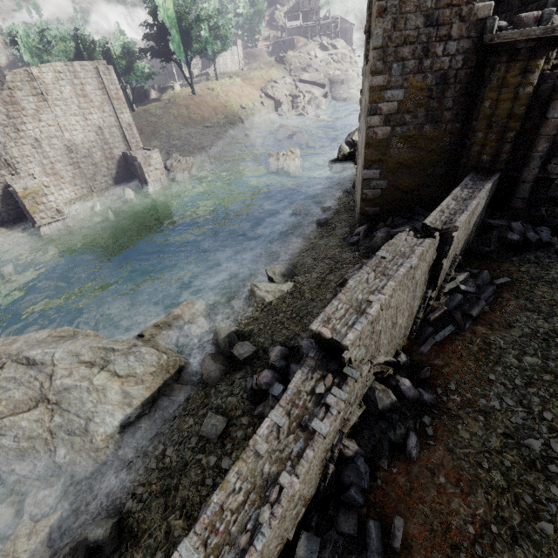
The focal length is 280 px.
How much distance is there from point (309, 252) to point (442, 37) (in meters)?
9.18

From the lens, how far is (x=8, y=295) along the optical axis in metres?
17.1

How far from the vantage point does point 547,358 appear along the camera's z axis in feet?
22.5

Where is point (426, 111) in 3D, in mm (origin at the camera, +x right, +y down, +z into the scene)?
(5665, -6434, 10695)

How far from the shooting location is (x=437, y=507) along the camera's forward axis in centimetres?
511

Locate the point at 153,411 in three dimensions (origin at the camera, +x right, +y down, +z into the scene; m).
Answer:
(-3.93, 4.15, 8.76)

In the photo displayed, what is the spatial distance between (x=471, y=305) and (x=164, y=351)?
10115 millimetres

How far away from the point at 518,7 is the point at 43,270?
28.3 m

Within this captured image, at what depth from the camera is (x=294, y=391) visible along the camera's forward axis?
4.88 metres

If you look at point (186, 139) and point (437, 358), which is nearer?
point (437, 358)

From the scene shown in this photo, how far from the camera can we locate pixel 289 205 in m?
21.5

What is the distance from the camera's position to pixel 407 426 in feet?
20.1

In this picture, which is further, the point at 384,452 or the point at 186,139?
the point at 186,139

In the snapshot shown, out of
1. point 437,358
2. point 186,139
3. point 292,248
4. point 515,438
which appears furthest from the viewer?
point 186,139

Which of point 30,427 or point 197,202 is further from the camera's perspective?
point 197,202

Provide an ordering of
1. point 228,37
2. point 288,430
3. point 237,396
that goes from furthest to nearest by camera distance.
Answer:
point 228,37 → point 237,396 → point 288,430

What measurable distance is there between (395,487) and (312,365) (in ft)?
9.87

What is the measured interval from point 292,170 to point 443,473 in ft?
83.1

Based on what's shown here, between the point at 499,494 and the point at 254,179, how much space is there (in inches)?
1064

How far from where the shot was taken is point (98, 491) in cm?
755

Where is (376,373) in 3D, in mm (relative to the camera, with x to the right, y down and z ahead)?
(2454, 2388, 7043)

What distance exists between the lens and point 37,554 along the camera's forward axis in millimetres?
6527

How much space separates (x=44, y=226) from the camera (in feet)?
71.3
